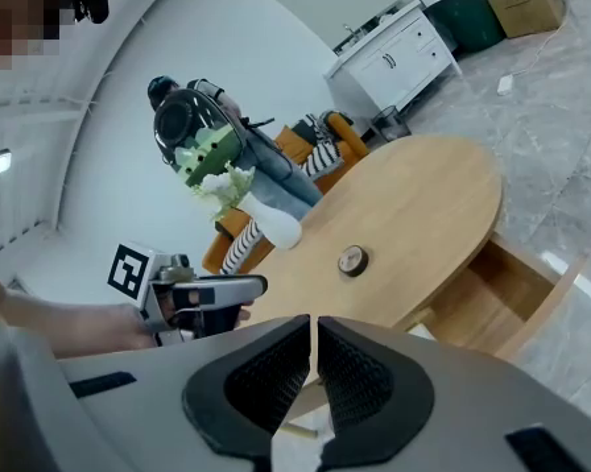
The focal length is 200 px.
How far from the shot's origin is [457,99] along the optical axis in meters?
1.014

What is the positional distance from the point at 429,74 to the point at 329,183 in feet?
4.393

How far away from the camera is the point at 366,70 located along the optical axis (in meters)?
1.156

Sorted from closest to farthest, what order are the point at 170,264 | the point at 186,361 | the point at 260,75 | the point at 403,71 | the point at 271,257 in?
the point at 186,361, the point at 170,264, the point at 271,257, the point at 403,71, the point at 260,75

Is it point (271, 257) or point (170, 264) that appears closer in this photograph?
point (170, 264)

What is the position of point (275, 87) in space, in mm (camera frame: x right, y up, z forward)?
(-216, 1364, 1559)

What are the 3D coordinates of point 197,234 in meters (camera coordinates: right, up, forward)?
(-1.112, 0.009, 2.168)

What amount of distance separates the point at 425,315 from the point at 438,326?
0.050 m

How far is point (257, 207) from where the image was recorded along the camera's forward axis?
550mm

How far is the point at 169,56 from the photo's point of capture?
4.285 feet

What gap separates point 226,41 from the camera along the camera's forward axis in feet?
4.303

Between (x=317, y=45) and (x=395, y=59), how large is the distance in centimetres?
77.0

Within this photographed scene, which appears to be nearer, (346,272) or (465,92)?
(346,272)

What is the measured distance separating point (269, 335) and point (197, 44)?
7.753ft

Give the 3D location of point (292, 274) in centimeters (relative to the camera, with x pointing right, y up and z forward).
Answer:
(-0.9, -10.0, 50.9)

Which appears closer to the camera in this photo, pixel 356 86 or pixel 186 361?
pixel 186 361

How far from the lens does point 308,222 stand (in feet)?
2.058

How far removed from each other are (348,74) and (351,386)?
174.9 cm

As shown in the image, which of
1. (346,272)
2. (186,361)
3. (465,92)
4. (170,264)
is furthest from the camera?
(465,92)

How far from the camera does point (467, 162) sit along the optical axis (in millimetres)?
247

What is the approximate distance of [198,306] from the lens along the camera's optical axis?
0.214 meters

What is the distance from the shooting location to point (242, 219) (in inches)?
75.64

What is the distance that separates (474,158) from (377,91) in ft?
4.768
